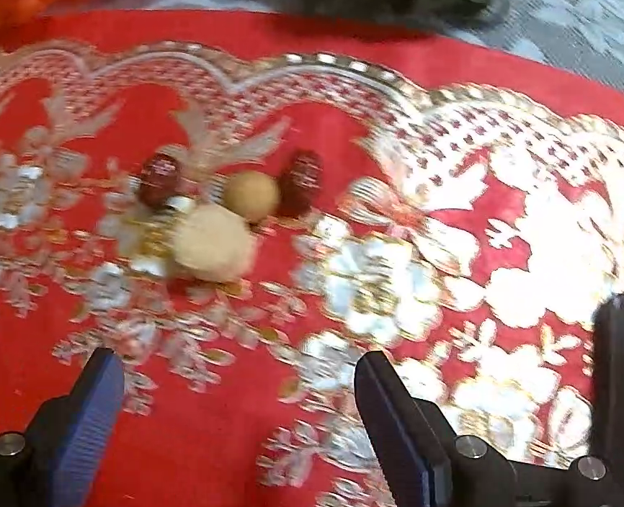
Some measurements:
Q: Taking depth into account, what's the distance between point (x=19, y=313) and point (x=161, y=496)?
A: I'd say 0.121 meters.
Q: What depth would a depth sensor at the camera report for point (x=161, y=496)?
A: The camera is 0.162 meters from point (x=161, y=496).
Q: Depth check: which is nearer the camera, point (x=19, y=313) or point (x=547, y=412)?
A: Point (x=547, y=412) is nearer the lens.
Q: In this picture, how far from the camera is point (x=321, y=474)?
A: Its depth is about 0.165 meters.
